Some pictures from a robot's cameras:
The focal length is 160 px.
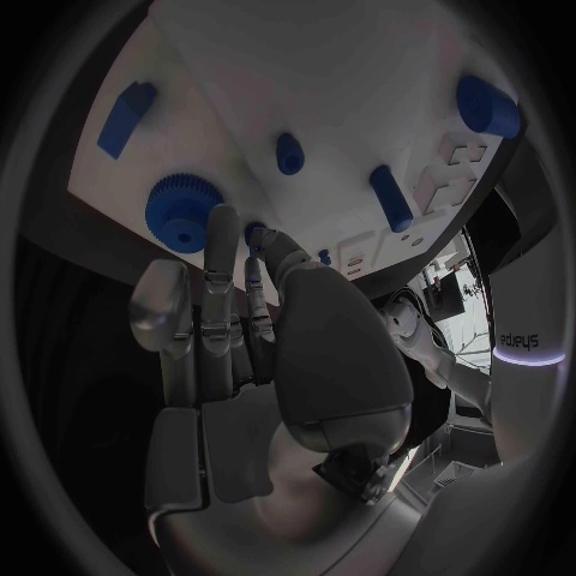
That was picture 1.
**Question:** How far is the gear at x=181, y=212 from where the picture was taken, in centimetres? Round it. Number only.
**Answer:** 9

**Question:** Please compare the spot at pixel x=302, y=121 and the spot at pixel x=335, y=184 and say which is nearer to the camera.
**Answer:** spot at pixel x=302, y=121

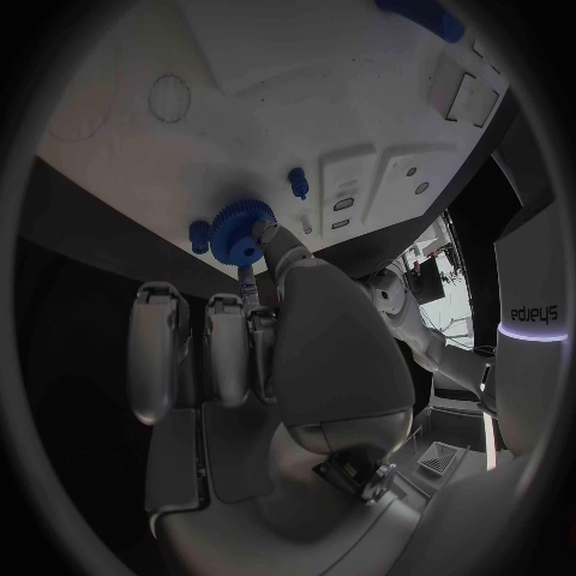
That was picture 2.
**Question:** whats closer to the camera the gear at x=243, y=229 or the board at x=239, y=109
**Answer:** board

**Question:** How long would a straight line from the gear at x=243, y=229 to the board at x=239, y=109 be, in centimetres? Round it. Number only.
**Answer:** 8

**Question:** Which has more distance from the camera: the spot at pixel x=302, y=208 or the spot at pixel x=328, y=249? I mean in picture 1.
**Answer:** spot at pixel x=328, y=249

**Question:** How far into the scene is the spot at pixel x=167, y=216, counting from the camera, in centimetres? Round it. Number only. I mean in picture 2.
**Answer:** 11

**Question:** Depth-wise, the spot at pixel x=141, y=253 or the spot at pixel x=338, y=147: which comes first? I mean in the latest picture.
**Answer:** spot at pixel x=338, y=147

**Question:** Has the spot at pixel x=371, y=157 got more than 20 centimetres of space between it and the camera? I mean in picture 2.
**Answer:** Nope

